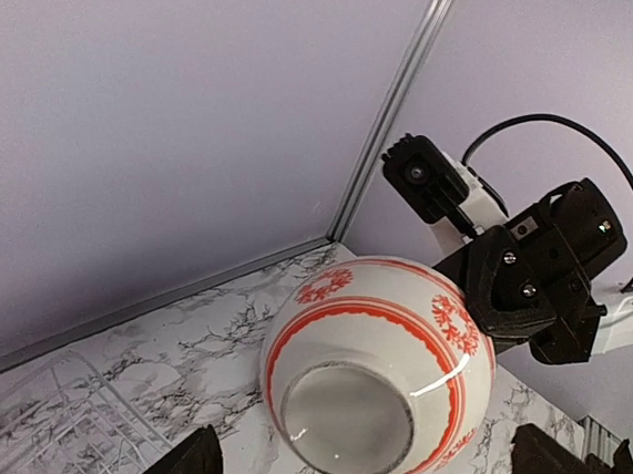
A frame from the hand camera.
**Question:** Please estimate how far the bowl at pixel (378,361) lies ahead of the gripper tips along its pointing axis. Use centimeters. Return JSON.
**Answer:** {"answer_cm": 3.3}

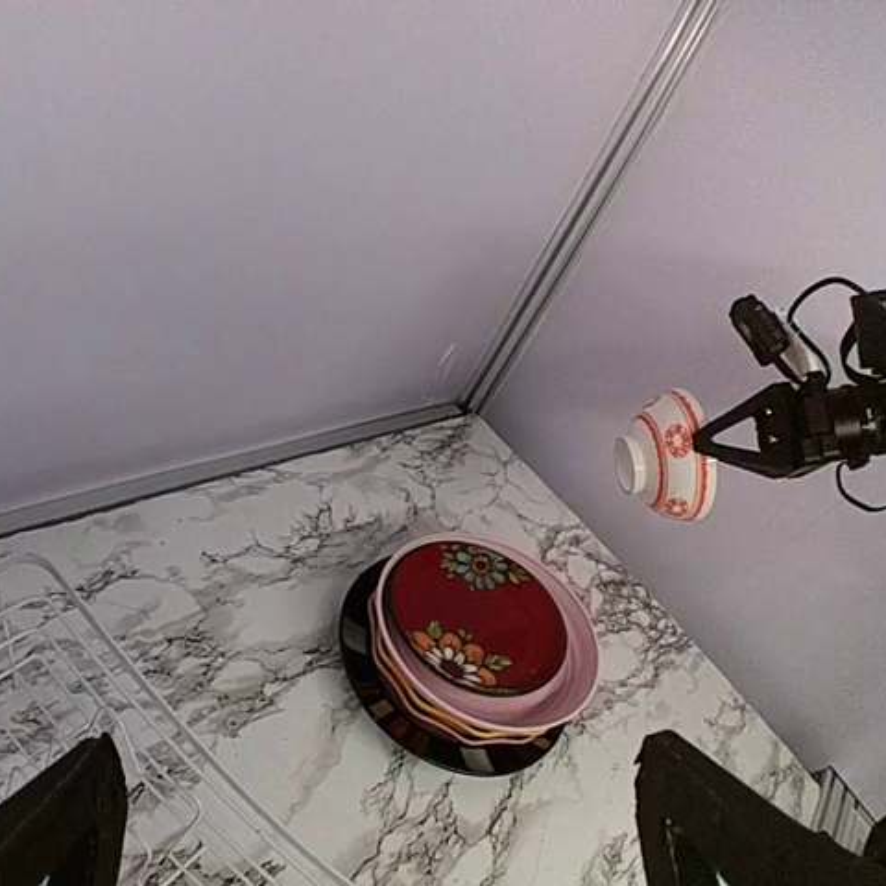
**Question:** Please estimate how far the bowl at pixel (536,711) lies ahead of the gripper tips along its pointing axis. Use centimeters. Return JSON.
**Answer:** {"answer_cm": 25.4}

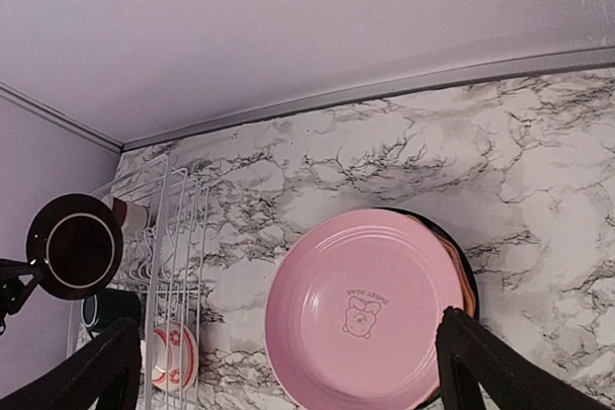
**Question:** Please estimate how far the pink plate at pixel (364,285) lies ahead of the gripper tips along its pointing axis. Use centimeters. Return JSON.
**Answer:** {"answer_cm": 16.3}

